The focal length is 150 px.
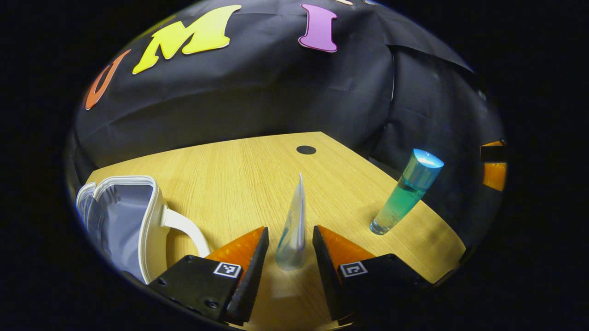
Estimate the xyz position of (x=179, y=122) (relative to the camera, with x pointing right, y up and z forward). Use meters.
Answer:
(-0.325, 0.145, 0.300)

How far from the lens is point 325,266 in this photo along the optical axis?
72 millimetres

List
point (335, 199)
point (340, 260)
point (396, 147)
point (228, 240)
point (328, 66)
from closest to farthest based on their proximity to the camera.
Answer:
point (340, 260) → point (228, 240) → point (335, 199) → point (328, 66) → point (396, 147)

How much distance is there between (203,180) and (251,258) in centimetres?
23.3

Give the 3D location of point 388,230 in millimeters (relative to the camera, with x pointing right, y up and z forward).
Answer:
(135, -103, 159)

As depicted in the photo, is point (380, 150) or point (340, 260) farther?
point (380, 150)

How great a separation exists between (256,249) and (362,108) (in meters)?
0.581

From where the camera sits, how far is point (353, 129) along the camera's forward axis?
0.524 m

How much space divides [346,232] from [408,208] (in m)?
0.095

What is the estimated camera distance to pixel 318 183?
27.0 cm

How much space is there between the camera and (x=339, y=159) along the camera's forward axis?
1.164 feet

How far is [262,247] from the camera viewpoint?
9.6 cm

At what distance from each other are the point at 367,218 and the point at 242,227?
7.61 inches

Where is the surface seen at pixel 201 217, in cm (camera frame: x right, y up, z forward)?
(-14.2, -8.8, 17.9)

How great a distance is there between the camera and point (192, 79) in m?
0.250

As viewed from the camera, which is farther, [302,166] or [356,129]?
[356,129]

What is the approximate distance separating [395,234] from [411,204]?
3.80 inches

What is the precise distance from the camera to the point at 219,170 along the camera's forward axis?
11.00 inches

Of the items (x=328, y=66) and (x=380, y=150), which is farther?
(x=380, y=150)

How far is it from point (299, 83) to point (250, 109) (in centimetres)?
17.2

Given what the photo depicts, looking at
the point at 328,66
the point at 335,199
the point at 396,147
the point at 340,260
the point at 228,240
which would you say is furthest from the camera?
the point at 396,147

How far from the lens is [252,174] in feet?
0.916

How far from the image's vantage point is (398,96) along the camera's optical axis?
0.425 m
